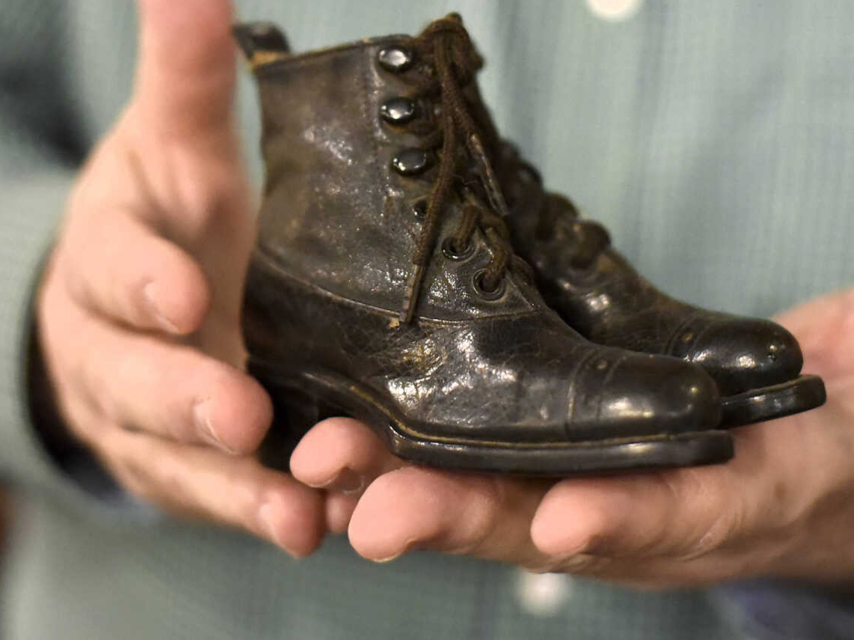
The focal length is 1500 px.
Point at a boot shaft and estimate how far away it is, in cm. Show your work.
Position in the image: (364, 180)
Endpoints: (270, 25), (451, 320)
Size in the image = sqrt((451 - 270)^2 + (320 - 25)^2) = 346 px
Actual size ≈ 6.5 cm
Depth = focal length * actual size / size in the image = 1500 * 6.5 / 346 = 28.2 cm
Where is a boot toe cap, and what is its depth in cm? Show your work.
Position in the image: (644, 398)
Endpoints: (575, 403), (719, 394)
Size in the image = sqrt((719 - 575)^2 + (403 - 394)^2) = 144 px
Actual size ≈ 2.3 cm
Depth = focal length * actual size / size in the image = 1500 * 2.3 / 144 = 24.0 cm
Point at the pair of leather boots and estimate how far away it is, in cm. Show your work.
Position in the image: (467, 284)
Endpoints: (235, 34), (727, 458)
Size in the image = sqrt((727 - 235)^2 + (458 - 34)^2) = 649 px
Actual size ≈ 12.0 cm
Depth = focal length * actual size / size in the image = 1500 * 12.0 / 649 = 27.7 cm
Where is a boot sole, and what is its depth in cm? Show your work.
Position in the image: (462, 453)
Endpoints: (274, 410), (730, 457)
Size in the image = sqrt((730 - 274)^2 + (457 - 410)^2) = 458 px
Actual size ≈ 7.7 cm
Depth = focal length * actual size / size in the image = 1500 * 7.7 / 458 = 25.2 cm
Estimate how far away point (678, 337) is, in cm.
27.3
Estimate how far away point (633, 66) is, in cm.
36.5
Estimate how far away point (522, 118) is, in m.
0.368
